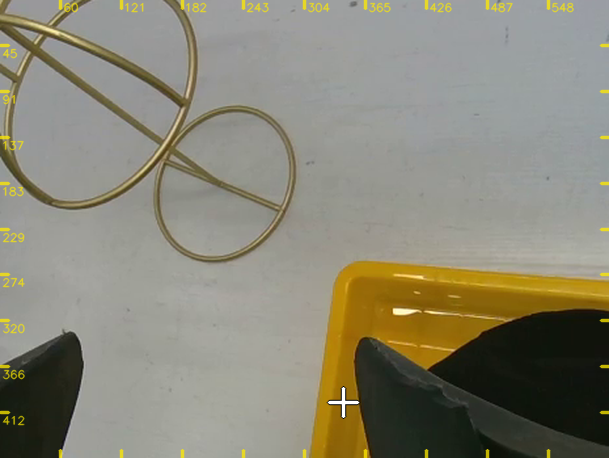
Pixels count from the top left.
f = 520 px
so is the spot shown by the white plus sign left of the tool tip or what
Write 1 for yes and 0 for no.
0
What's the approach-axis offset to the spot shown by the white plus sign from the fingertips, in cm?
7.9cm.
